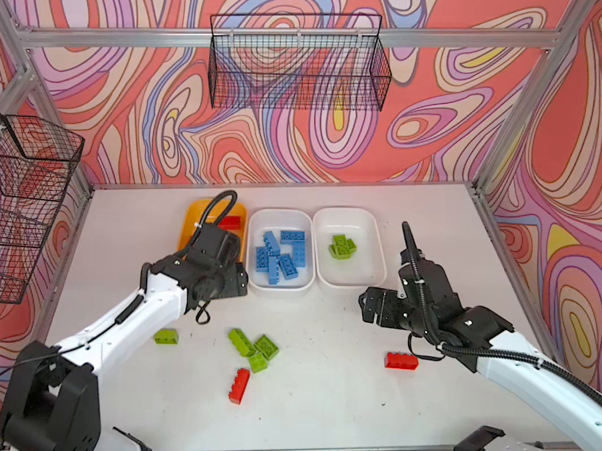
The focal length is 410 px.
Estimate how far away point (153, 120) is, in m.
1.13
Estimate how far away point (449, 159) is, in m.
1.24
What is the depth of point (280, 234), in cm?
109.9
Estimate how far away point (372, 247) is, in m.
1.08
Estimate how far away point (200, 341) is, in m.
0.94
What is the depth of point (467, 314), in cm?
59.7
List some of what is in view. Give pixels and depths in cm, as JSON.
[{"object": "extra blue lego in bin", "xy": [300, 248], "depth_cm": 107.8}, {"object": "blue lego mid right", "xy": [286, 237], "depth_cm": 108.8}, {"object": "green lego", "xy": [345, 253], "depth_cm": 103.8}, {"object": "red lego", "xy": [240, 383], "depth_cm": 84.5}, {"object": "green lego cluster", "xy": [259, 353], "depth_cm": 89.0}, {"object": "blue lego left cluster", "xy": [262, 255], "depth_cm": 105.1}]
